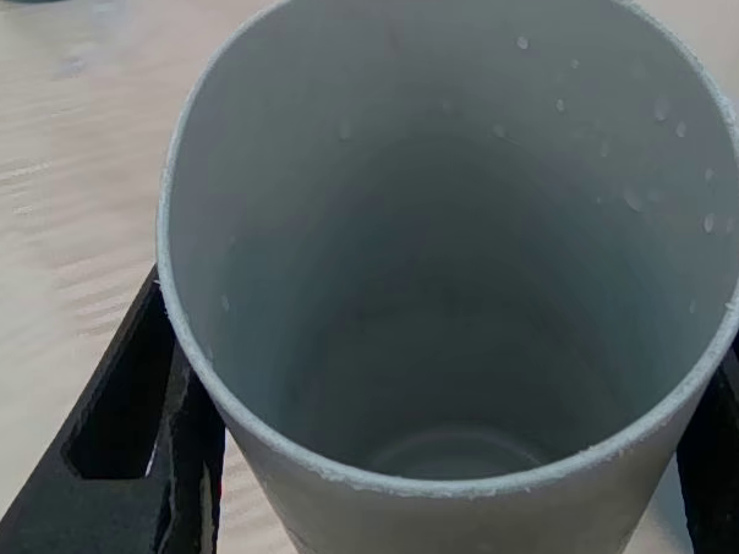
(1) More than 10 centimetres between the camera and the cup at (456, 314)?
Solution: yes
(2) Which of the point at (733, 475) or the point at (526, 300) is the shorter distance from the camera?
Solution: the point at (733, 475)
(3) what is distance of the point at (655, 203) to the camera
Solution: approximately 10.6 centimetres
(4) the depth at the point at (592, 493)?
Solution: approximately 7.5 centimetres
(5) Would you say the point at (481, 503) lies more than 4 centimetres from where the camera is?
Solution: yes
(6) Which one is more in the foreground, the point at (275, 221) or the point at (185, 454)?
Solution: the point at (185, 454)
